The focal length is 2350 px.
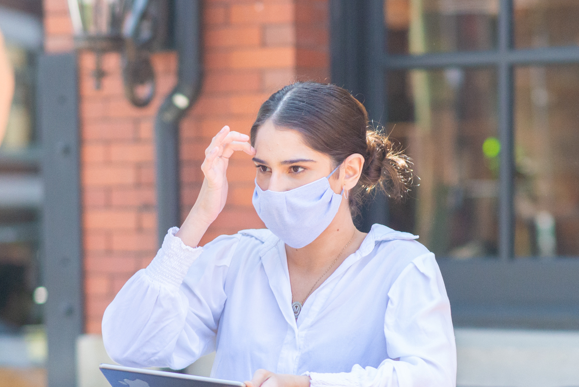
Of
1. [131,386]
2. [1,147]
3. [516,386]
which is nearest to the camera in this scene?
[131,386]

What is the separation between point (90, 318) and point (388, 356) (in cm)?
515

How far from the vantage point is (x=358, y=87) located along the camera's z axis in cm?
943

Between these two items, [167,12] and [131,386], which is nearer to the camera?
[131,386]

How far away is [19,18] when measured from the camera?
12.2 m

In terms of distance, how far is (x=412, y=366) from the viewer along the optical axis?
3.91 metres

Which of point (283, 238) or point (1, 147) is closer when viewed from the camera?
point (283, 238)

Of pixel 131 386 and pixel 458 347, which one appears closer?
pixel 131 386

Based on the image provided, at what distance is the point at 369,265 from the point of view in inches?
170

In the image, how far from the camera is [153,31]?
8740 millimetres

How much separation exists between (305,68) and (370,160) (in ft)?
13.8

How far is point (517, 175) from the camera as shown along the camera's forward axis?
12080 mm

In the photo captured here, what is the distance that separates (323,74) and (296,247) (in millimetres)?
4529

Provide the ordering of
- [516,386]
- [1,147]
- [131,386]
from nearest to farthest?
[131,386] → [516,386] → [1,147]

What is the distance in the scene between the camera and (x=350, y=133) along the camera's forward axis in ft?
14.3

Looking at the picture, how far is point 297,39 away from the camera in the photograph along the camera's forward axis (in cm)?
863

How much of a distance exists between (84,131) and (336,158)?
16.6 feet

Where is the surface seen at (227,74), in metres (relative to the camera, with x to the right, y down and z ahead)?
(-0.23, -0.45, 8.85)

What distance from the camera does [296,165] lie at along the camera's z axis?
4.28 m

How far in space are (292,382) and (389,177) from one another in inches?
38.4

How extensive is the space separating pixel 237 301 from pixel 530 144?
31.0 feet

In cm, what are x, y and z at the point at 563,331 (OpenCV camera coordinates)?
(101, 51, 863)

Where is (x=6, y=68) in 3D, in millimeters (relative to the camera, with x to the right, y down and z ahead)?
(-1307, -576, 10850)
